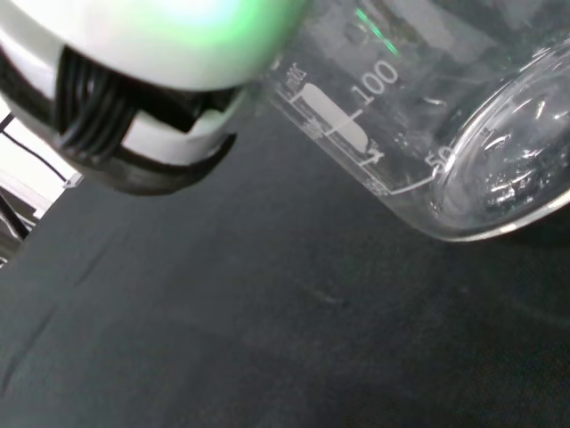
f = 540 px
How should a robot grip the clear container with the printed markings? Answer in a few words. Gently, around its sides, keeping it upright.
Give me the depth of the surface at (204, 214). I'd say 0.259 m.
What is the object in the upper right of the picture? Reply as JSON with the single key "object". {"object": "glass beaker"}
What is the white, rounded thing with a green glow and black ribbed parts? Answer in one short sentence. It looks like part of the robot's gripper.
